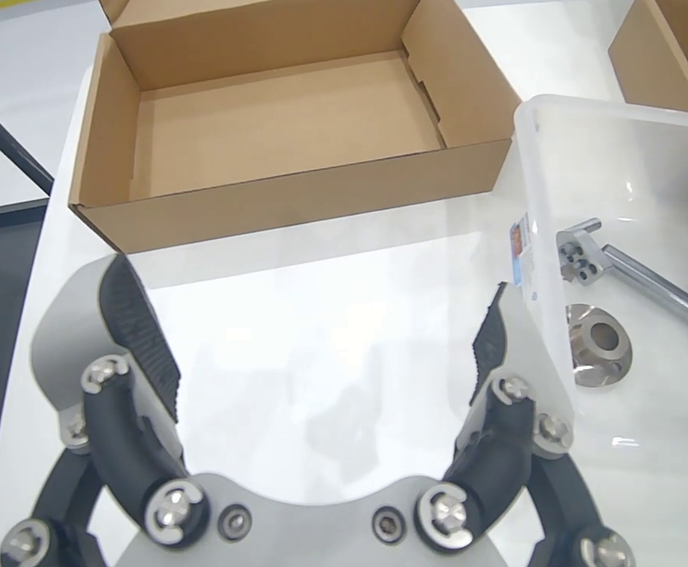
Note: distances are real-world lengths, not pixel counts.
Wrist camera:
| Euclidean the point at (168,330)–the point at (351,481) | 6.2 inches |
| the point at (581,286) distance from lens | 11.4 inches |
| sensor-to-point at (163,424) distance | 3.3 inches |
